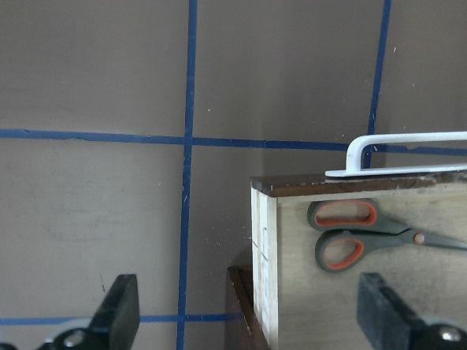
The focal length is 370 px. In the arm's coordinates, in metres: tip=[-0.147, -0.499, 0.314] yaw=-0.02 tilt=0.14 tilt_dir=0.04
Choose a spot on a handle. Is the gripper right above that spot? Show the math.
Handle: pixel (339, 248)
Where the gripper would land: (200, 171)
Offset right in the picture ~ 0.130 m
Offset up in the picture ~ -0.065 m
Picture right, in the arm's axes = (cos(yaw), sin(yaw)) = (cos(-0.02), sin(-0.02)) = (1.000, -0.020)
Picture up, in the arm's axes = (-sin(yaw), cos(yaw)) = (0.020, 1.000)
Move = offset right * picture right + offset up * picture up = 0.130 * (1.000, -0.020) + (-0.065) * (0.020, 1.000) = (0.129, -0.068) m
Target = tip + move = (-0.147, -0.499) + (0.129, -0.068) = (-0.018, -0.567) m
Length of the move = sqrt(0.129**2 + (-0.068)**2) = 0.146 m
Lined up (within 0.02 m)? 0.146 >= 0.02, so no
